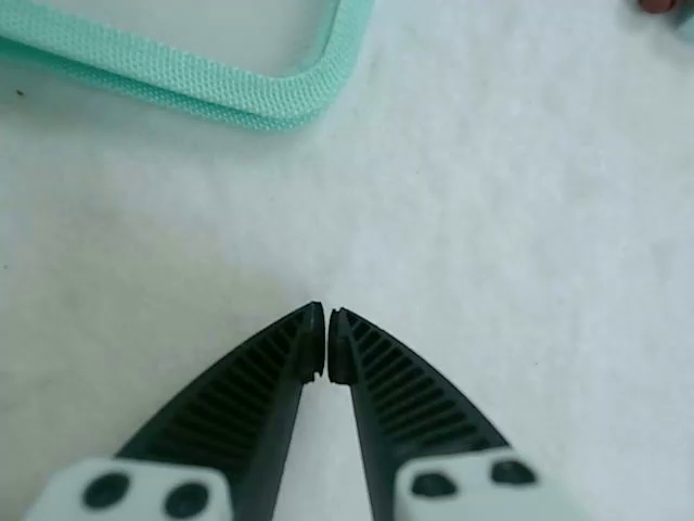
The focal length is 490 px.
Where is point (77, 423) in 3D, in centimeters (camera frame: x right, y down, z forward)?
(-8.5, 5.0, 14.9)

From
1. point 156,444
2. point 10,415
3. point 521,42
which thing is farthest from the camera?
point 521,42

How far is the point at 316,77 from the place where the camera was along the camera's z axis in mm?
162

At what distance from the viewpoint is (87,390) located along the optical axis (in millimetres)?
151

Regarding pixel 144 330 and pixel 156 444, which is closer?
pixel 156 444

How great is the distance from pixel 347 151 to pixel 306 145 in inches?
0.59

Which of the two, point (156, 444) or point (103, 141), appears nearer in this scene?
point (156, 444)

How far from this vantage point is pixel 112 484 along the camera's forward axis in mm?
75

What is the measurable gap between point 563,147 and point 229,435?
0.179m

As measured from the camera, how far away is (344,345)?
0.401 feet

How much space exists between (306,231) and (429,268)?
0.047m

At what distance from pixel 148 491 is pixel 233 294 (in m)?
0.092

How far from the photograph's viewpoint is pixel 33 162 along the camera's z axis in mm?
154

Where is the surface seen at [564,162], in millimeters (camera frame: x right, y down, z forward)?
(87, -41, 206)

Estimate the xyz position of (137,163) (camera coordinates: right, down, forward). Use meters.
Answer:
(-0.072, -0.032, 0.160)

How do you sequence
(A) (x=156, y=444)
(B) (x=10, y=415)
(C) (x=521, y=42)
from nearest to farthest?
(A) (x=156, y=444) < (B) (x=10, y=415) < (C) (x=521, y=42)

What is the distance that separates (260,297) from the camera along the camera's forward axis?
0.537 feet

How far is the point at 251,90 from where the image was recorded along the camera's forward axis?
15.6 cm

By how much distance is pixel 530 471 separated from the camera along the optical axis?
8.0 centimetres

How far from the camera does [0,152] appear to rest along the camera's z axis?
0.153m

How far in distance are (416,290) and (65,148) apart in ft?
0.411

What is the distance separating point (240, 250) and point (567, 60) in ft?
0.512
